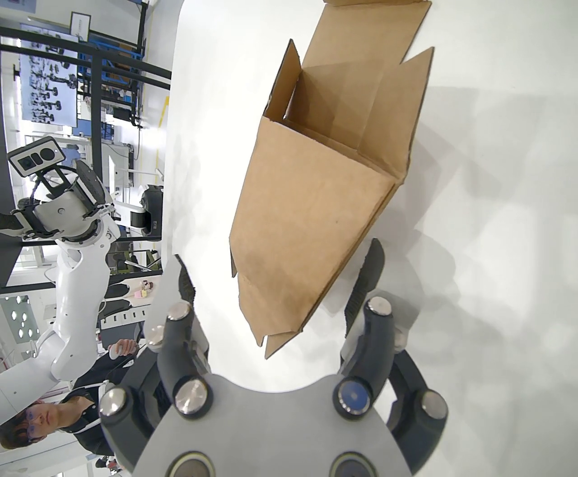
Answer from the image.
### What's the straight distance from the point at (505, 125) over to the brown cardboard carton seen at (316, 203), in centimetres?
8.7 centimetres

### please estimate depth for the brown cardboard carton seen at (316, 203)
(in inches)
3.6 inches

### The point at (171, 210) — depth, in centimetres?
46.9 centimetres

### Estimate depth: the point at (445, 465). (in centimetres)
10.6 centimetres

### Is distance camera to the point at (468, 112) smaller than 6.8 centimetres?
no

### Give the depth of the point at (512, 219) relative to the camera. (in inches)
3.3 inches

